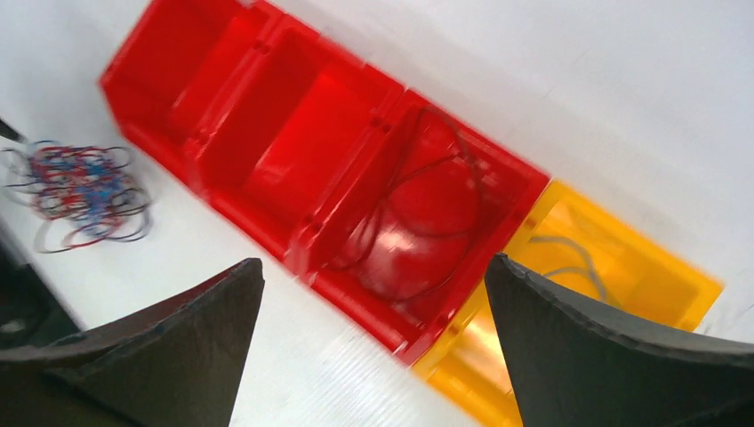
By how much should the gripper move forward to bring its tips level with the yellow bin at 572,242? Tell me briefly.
10.6 centimeters in the pointing direction.
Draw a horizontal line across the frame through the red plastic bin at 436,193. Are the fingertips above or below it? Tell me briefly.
In the frame, the fingertips are below the red plastic bin at 436,193.
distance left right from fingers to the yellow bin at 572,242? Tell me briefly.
About 16.4 centimeters to the right.
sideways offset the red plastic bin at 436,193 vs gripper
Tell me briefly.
That's 5.4 centimeters to the right.
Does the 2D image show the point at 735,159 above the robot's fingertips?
Yes.
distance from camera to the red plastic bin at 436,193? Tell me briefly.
The camera is 34.6 centimeters from the red plastic bin at 436,193.
